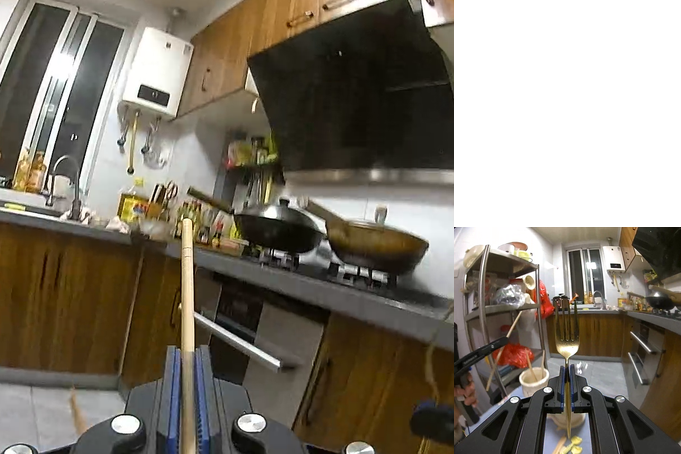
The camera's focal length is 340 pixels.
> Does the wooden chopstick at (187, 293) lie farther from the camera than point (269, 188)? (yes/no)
no
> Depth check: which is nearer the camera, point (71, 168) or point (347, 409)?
Point (347, 409) is closer to the camera.
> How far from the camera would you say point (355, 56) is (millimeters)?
Around 1046 mm.
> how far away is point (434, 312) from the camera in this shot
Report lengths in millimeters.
Roughly 547 mm.
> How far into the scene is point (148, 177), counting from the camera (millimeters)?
Depth: 2054 mm.
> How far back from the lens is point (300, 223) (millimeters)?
Roughly 1157 mm from the viewpoint.
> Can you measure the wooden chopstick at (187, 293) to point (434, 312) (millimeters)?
That's roughly 588 mm.
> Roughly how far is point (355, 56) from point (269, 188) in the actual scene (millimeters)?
Just about 817 mm.
